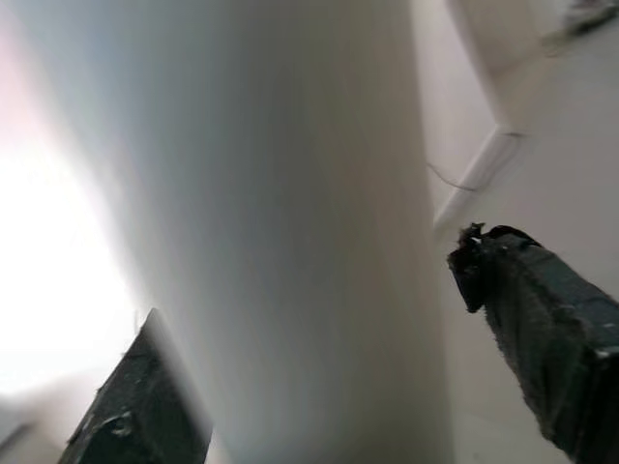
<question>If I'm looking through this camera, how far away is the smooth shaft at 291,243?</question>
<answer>Somewhere near 2.5 inches.</answer>
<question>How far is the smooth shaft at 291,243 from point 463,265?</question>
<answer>Around 1.7 inches, point to point.</answer>
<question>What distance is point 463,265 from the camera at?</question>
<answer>About 3.4 inches.</answer>
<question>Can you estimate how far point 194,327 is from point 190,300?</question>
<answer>Around 0.2 inches.</answer>
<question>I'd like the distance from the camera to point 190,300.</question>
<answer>2.6 inches from the camera.</answer>
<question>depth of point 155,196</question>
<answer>2.4 inches from the camera.</answer>
